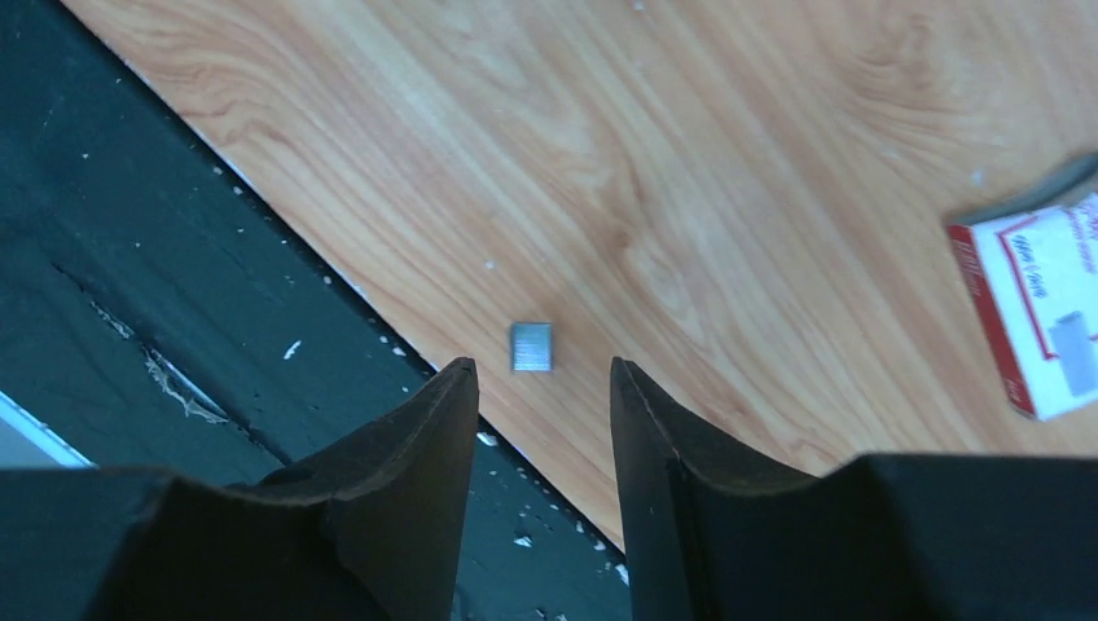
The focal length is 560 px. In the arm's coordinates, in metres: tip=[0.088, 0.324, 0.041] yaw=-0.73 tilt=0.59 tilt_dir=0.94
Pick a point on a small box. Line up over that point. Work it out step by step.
Small box: at (1027, 239)
Going straight down, the gripper lands at: (548, 336)
Offset right in the image ≈ 0.130 m
Offset up in the image ≈ 0.033 m
Image right, in the arm's axes = (cos(yaw), sin(yaw)) = (cos(-0.73), sin(-0.73)) = (0.745, -0.667)
Image up, in the arm's axes = (-sin(yaw), cos(yaw)) = (0.667, 0.745)
Move = offset right × image right + offset up × image up = 0.130 × (0.745, -0.667) + 0.033 × (0.667, 0.745) = (0.119, -0.062) m
New position = tip + move = (0.088, 0.324) + (0.119, -0.062) = (0.207, 0.262) m
Length of the move = √(0.119² + (-0.062)²) = 0.134 m
Already lined up (within 0.02 m)? 0.134 ≥ 0.02, so no
